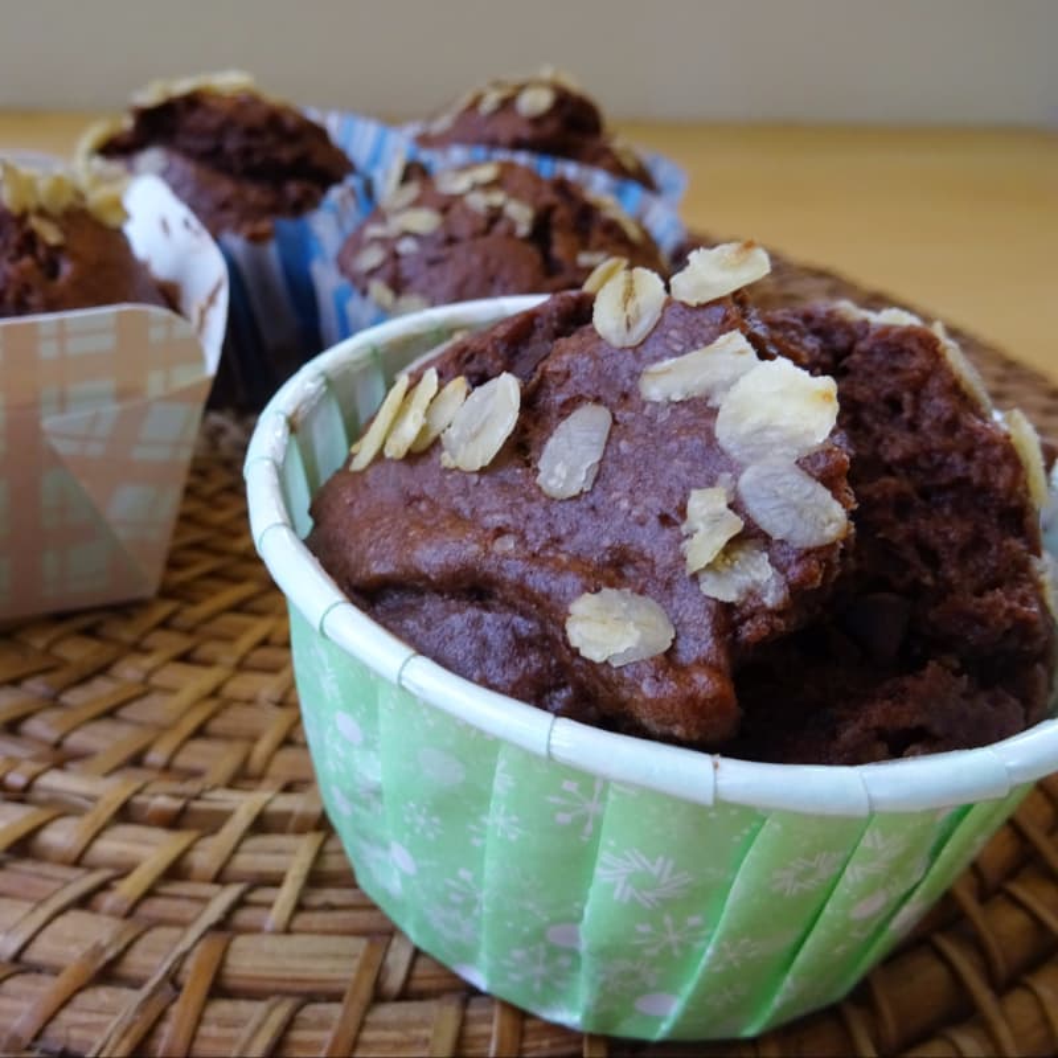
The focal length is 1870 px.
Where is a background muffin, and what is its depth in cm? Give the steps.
Pixel: (487, 238)
Edges: (341, 251), (640, 225)
Span in pixels = sqrt((640 - 341)**2 + (251 - 225)**2) = 300 px
Actual span ~ 4.5 cm
Depth = focal length * actual span / span in pixels = 1870 * 4.5 / 300 = 28.1 cm
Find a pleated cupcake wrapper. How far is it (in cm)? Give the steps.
Pixel: (401, 151)
Edges: (311, 225), (681, 172)
Span in pixels = sqrt((681 - 311)**2 + (225 - 172)**2) = 374 px
Actual span ~ 6.4 cm
Depth = focal length * actual span / span in pixels = 1870 * 6.4 / 374 = 32.0 cm
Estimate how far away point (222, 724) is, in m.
0.233
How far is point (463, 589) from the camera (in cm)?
18.5
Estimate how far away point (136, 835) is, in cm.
21.6
